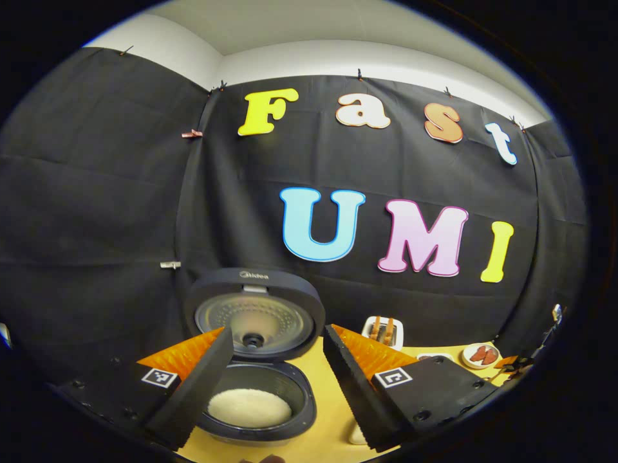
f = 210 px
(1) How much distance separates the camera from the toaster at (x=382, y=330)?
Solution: It's roughly 511 mm from the lens.
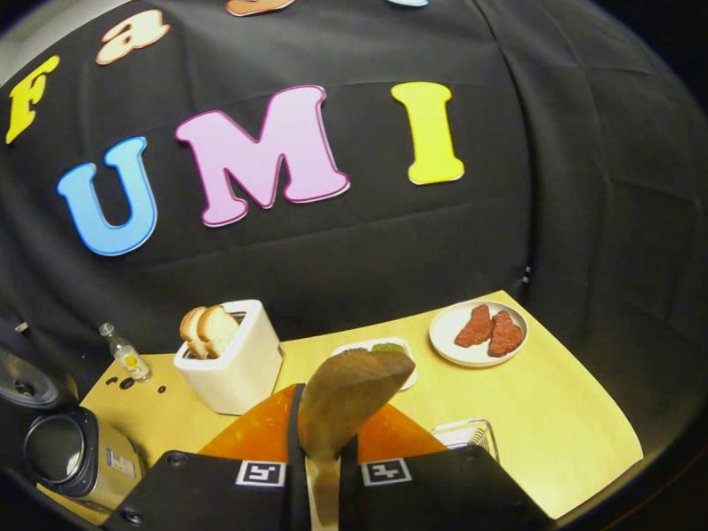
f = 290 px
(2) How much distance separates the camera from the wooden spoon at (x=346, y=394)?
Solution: It's roughly 72 mm from the lens.
